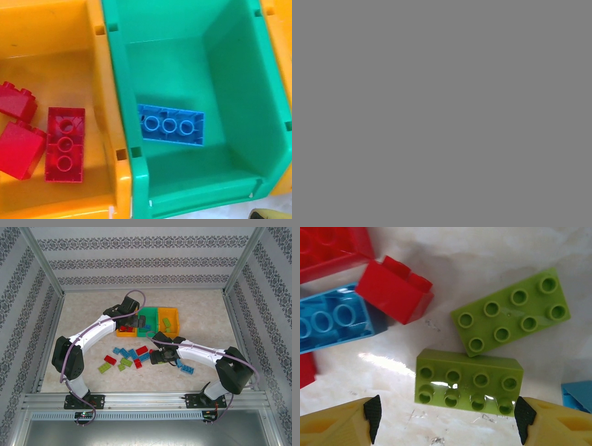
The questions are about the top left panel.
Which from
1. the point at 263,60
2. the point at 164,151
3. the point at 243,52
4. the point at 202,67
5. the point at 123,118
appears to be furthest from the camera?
the point at 202,67

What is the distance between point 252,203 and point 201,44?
0.170 m

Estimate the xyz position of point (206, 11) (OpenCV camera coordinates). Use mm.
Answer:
(53, -86, 240)

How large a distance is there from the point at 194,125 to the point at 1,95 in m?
0.171

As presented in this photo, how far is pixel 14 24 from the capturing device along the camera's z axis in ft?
0.622

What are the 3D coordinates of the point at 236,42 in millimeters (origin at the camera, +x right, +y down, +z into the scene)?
(76, -56, 230)

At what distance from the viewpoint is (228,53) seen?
0.242 meters

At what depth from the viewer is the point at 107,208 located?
0.622 feet

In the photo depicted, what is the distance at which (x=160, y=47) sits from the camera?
273 millimetres

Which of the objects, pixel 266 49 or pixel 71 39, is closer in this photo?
pixel 266 49

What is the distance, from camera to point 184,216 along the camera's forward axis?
0.797 ft

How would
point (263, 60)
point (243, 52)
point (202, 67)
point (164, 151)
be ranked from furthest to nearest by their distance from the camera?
point (202, 67) > point (164, 151) > point (243, 52) > point (263, 60)

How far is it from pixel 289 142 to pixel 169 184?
97 mm

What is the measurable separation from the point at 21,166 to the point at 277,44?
0.218 metres

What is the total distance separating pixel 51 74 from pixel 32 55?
2.7cm

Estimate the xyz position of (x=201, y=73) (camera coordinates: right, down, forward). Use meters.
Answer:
(0.056, -0.037, 0.275)

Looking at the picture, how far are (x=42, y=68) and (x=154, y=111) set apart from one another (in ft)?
0.380

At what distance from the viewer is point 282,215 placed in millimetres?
87

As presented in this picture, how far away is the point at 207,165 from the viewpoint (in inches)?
10.03

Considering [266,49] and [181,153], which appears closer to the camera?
[266,49]

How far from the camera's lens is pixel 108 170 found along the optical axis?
0.767ft

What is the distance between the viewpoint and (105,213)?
0.625 ft

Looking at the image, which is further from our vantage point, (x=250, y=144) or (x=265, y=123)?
(x=250, y=144)
